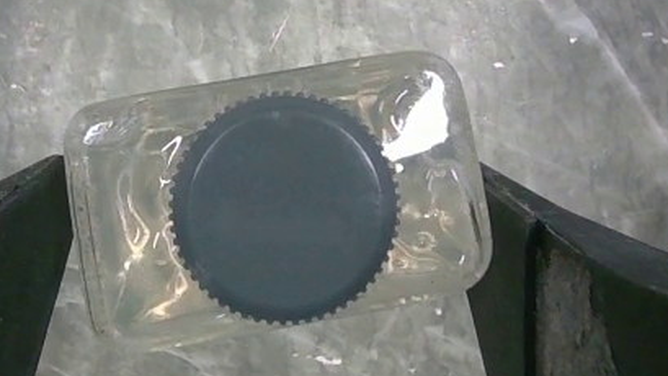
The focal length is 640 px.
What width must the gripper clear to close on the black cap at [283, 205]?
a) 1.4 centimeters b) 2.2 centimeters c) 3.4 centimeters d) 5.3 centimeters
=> c
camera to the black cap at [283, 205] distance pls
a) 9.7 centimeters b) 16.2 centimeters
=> a
